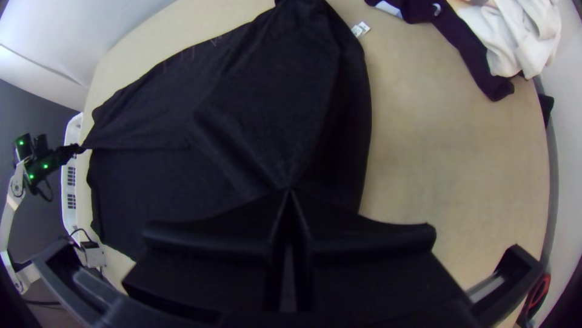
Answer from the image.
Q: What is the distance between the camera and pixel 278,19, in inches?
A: 9.2 inches
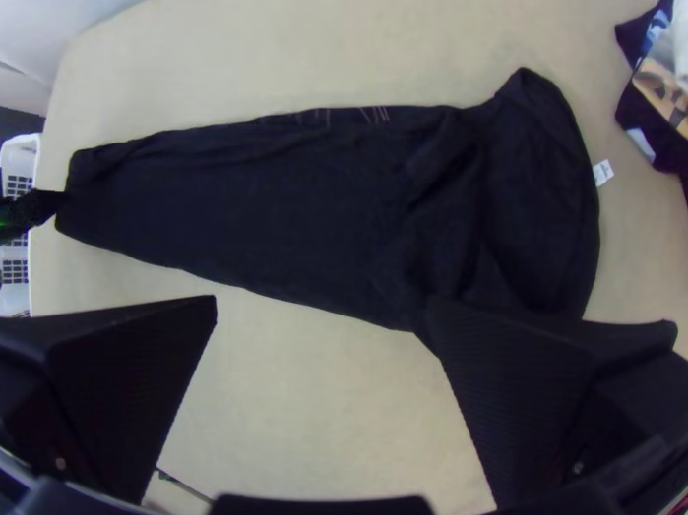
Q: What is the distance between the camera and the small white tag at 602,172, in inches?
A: 9.0 inches
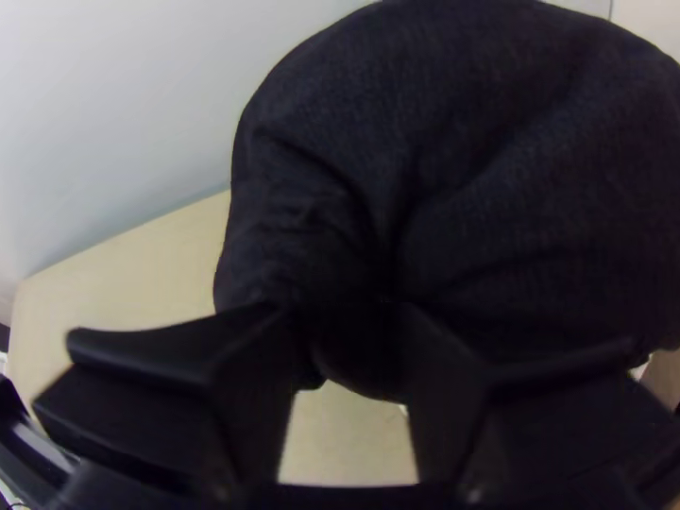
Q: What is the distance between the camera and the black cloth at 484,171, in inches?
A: 3.9 inches
